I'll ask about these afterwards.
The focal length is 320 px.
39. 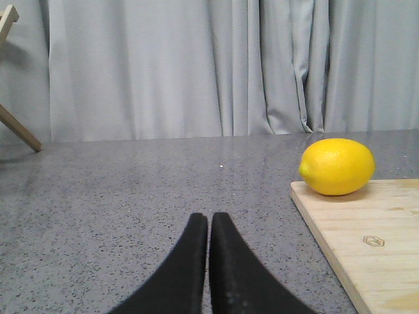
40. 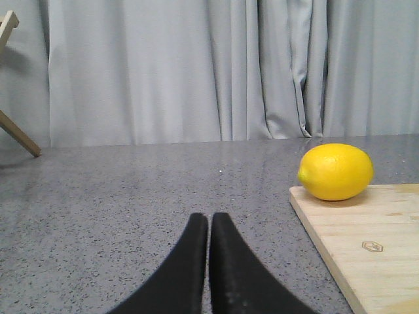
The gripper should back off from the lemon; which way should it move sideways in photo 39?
left

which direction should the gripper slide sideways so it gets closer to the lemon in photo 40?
right

